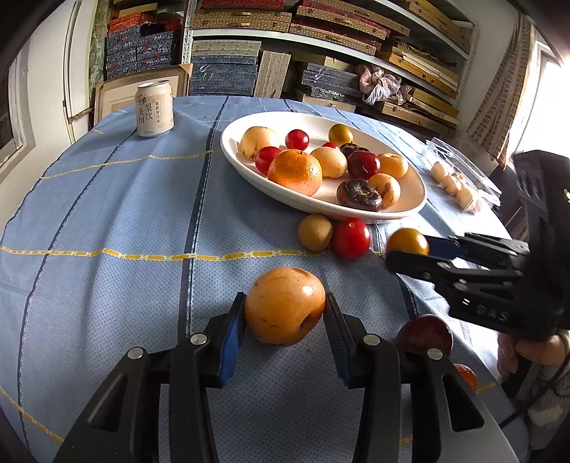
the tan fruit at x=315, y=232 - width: 0.027 metres
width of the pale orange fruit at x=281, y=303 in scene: 0.039 metres
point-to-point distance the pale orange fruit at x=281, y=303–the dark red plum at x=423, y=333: 0.091 metres
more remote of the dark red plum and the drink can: the drink can
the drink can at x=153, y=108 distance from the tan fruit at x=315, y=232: 0.303 metres
